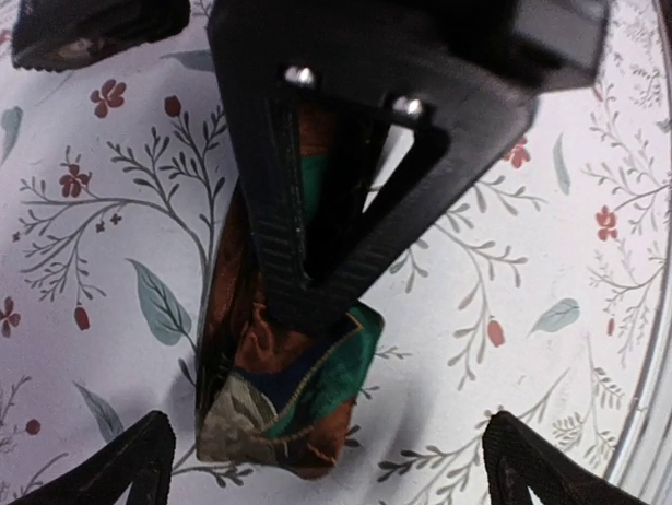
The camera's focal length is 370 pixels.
- camera to the spot at 60,342 distance pls
- 103 mm.
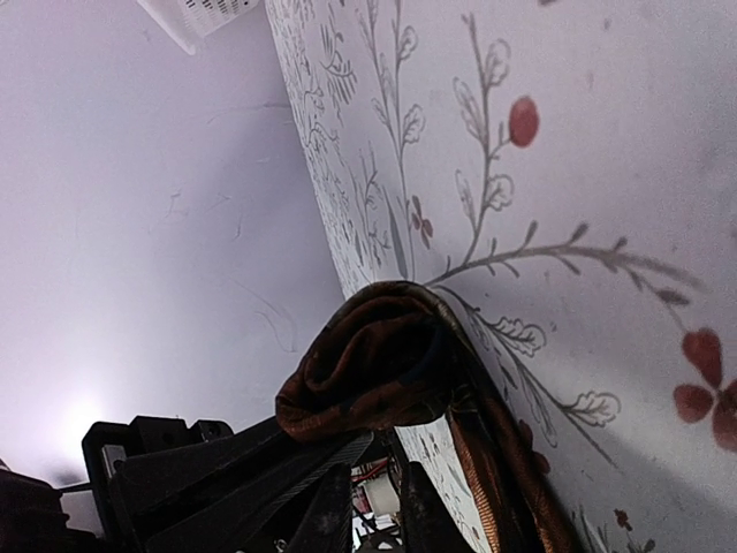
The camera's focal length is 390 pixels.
- camera to the spot at 598,434 distance pls
- 47 mm.
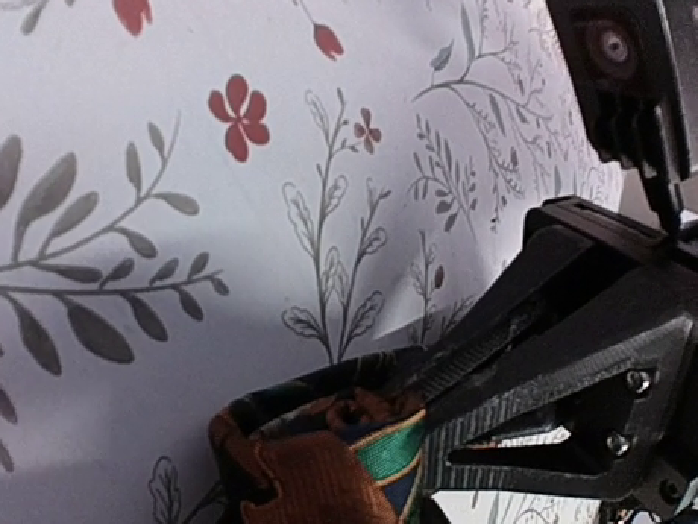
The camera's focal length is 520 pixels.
- camera to the spot at 146,485 distance pls
- 78 mm.
